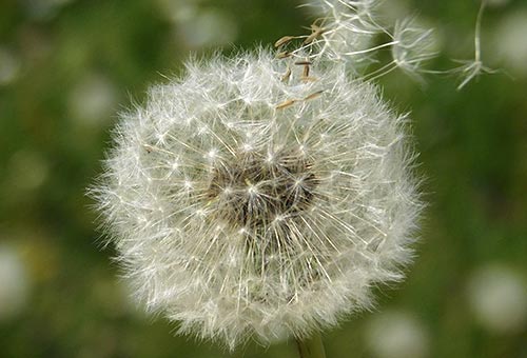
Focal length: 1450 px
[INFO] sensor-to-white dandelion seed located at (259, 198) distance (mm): 197
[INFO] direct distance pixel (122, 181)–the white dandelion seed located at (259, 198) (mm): 23
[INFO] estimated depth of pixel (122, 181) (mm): 209
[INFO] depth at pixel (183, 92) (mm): 208
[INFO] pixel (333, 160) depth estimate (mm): 201
